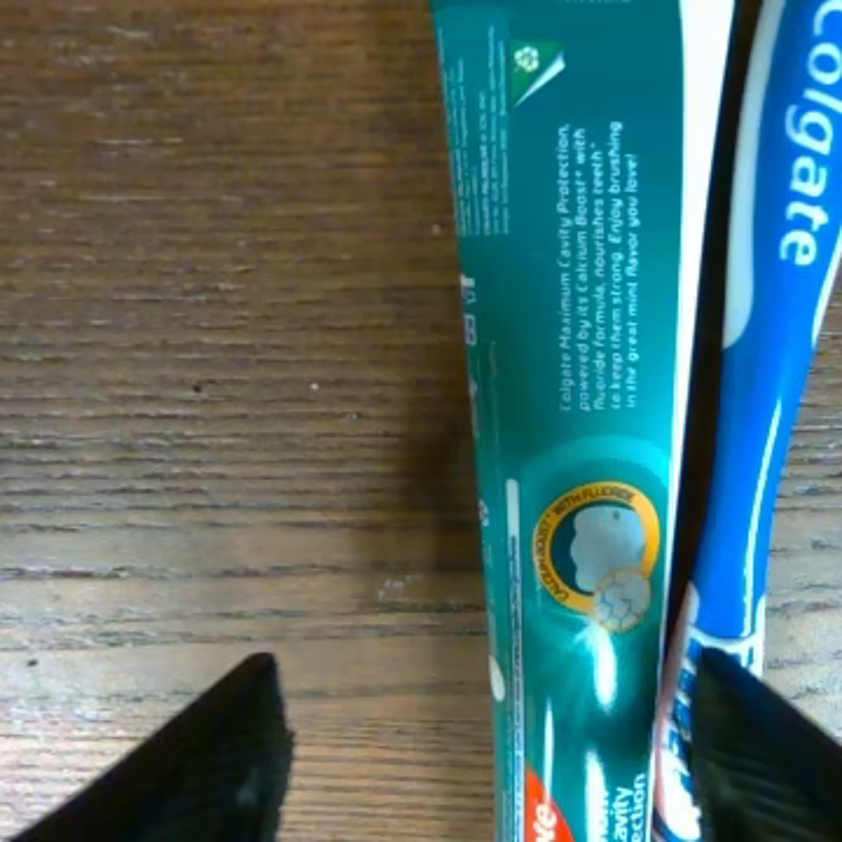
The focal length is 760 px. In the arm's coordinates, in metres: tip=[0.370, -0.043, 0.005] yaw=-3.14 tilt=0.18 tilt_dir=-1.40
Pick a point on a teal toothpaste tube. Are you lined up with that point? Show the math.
Teal toothpaste tube: pixel (581, 80)
Where the gripper would land: (485, 690)
Offset right in the image ≈ 0.009 m
Offset up in the image ≈ 0.070 m
Image right, in the arm's axes = (cos(yaw), sin(yaw)) = (cos(-3.14), sin(-3.14)) = (-1.000, -0.002)
Image up, in the arm's axes = (-sin(yaw), cos(yaw)) = (0.002, -1.000)
Move = offset right × image right + offset up × image up = 0.009 × (-1.000, -0.002) + 0.070 × (0.002, -1.000) = (-0.009, -0.070) m
Target = tip + move = (0.370, -0.043) + (-0.009, -0.070) = (0.361, -0.113) m
Distance to move = √((-0.009)² + (-0.070)²) = 0.071 m
Lined up (within 0.02 m)? 0.071 ≥ 0.02, so no
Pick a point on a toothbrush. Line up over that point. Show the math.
Toothbrush: pixel (810, 71)
Where the gripper would land: (485, 690)
Offset right in the image ≈ 0.033 m
Offset up in the image ≈ 0.072 m
Image right, in the arm's axes = (cos(yaw), sin(yaw)) = (cos(-3.14), sin(-3.14)) = (-1.000, -0.002)
Image up, in the arm's axes = (-sin(yaw), cos(yaw)) = (0.002, -1.000)
Move = offset right × image right + offset up × image up = 0.033 × (-1.000, -0.002) + 0.072 × (0.002, -1.000) = (-0.033, -0.072) m
Target = tip + move = (0.370, -0.043) + (-0.033, -0.072) = (0.337, -0.115) m
Distance to move = √((-0.033)² + (-0.072)²) = 0.079 m
Lined up already (within 0.02 m)? 0.079 ≥ 0.02, so no
